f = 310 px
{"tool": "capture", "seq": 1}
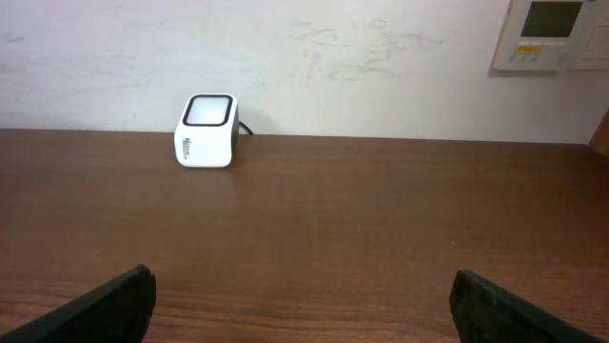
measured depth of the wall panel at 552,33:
537 mm
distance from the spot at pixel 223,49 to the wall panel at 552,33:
585 mm
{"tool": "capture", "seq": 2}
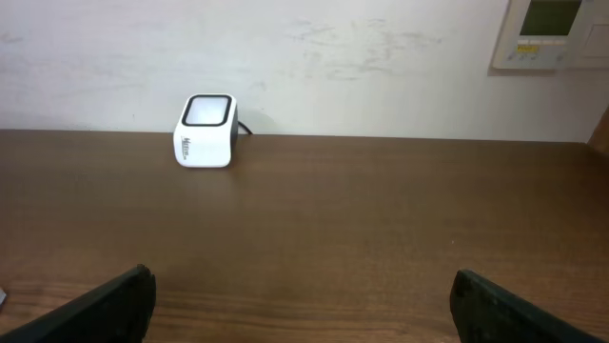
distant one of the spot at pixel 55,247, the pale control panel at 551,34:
the pale control panel at 551,34
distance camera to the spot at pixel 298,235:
366 mm
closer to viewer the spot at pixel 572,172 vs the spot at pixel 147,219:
the spot at pixel 147,219
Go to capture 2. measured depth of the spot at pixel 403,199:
438 mm
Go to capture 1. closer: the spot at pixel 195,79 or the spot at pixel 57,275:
the spot at pixel 57,275
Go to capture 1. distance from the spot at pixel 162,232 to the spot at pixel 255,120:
322 mm
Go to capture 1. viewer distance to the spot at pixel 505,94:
592 mm
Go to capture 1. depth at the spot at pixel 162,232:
368 mm
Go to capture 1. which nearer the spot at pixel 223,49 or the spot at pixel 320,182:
the spot at pixel 320,182
